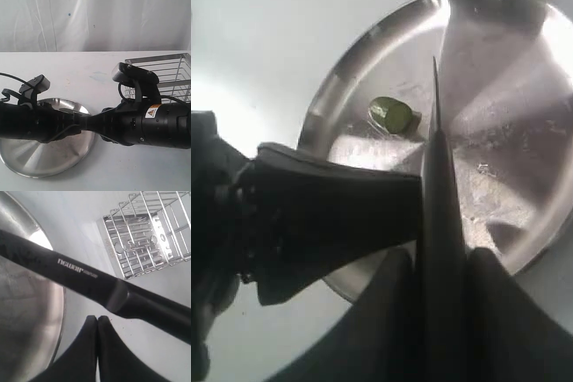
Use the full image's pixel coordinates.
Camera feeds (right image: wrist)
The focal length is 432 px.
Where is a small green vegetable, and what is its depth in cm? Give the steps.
Location: (392, 115)
Edge pixels: (373, 100), (408, 126)
Apparent size = √((408 - 373)² + (126 - 100)²) = 44 px
True size ≈ 3.5 cm
Distance = focal length · true size / apparent size = 432 · 3.5 / 44 = 34.4 cm
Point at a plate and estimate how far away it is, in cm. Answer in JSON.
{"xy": [537, 112], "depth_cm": 29.4}
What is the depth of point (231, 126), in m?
0.486
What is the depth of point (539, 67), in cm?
30.3
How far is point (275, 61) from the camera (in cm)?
48.5
